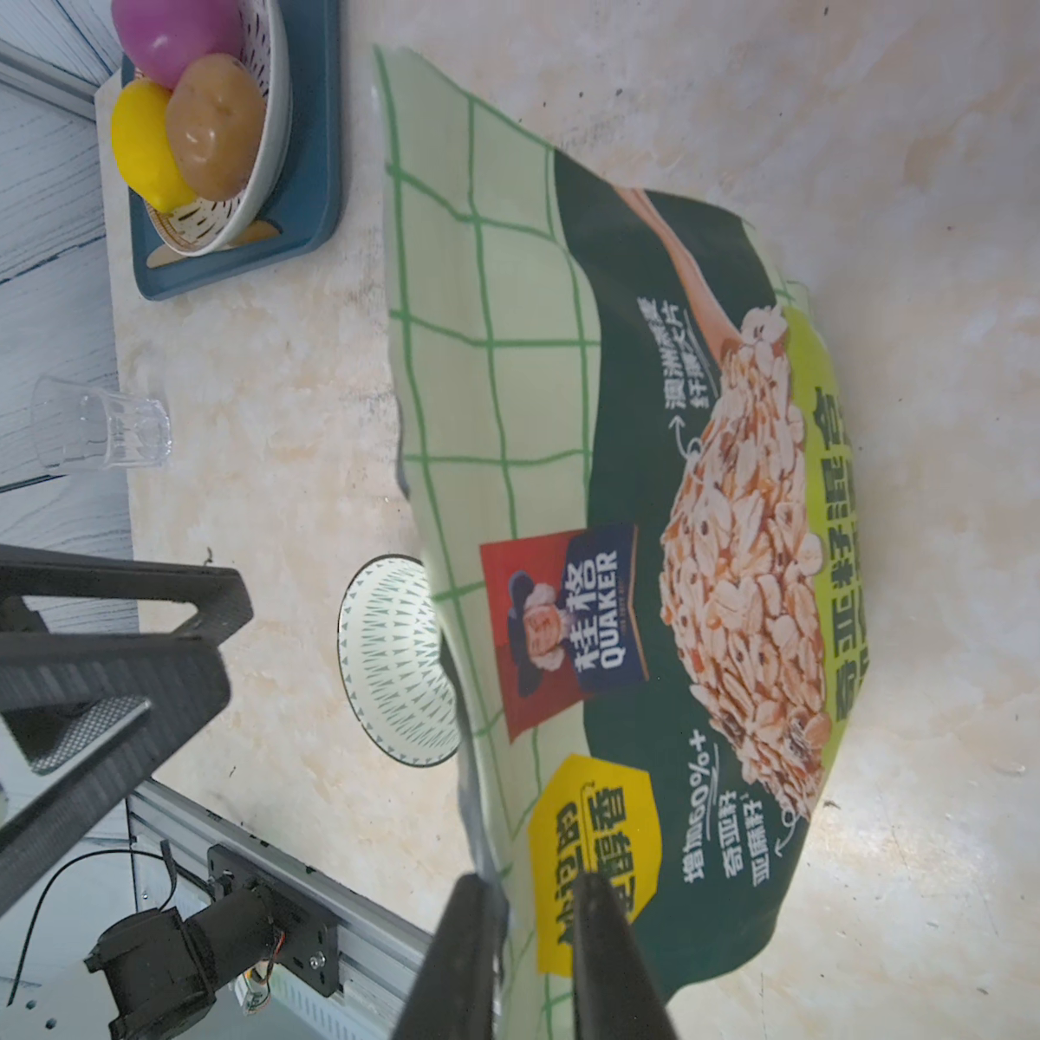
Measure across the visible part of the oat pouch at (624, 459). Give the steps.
Actual size ≈ 17.4 cm
Endpoints: (571, 158), (717, 974)
Apparent size = sqrt((717 - 571)^2 + (974 - 158)^2) = 829 px
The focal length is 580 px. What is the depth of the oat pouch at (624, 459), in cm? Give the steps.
Distance = focal length * actual size / apparent size = 580 * 17.4 / 829 = 12.2 cm
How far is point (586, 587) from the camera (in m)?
0.11
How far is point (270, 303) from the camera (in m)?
0.48
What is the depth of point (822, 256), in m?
0.25
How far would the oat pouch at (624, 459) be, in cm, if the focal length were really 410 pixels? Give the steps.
Distance = focal length * actual size / apparent size = 410 * 17.4 / 829 = 8.6 cm
